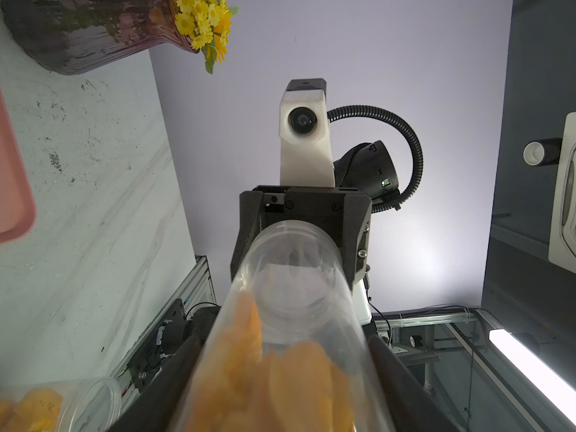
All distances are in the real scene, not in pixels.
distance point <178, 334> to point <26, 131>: 420 millimetres
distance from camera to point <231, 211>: 791 millimetres
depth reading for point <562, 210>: 1637 millimetres
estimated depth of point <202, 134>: 725 millimetres
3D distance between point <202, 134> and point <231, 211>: 237 millimetres
